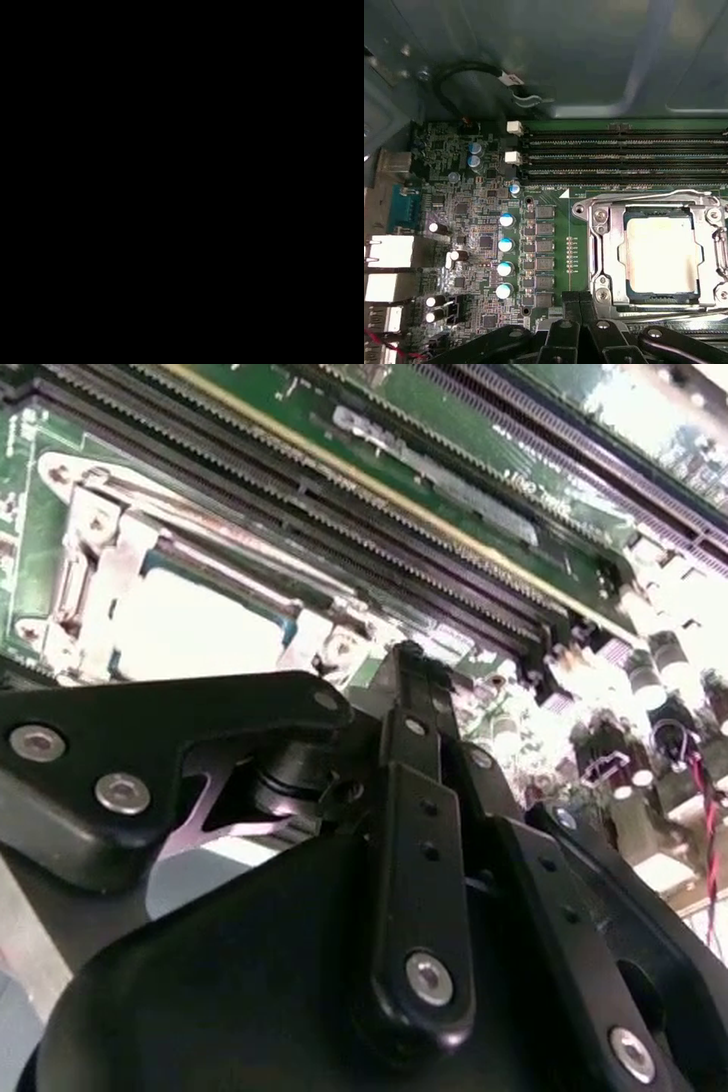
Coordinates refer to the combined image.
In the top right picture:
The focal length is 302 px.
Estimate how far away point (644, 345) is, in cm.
10.4
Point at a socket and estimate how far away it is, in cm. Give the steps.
Position in the image: (658, 253)
Endpoints: (657, 193), (664, 315)
Size in the image = sqrt((664 - 657)**2 + (315 - 193)**2) = 122 px
Actual size ~ 7.1 cm
Depth = focal length * actual size / size in the image = 302 * 7.1 / 122 = 17.6 cm
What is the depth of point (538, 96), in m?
0.18
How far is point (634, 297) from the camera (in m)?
0.17
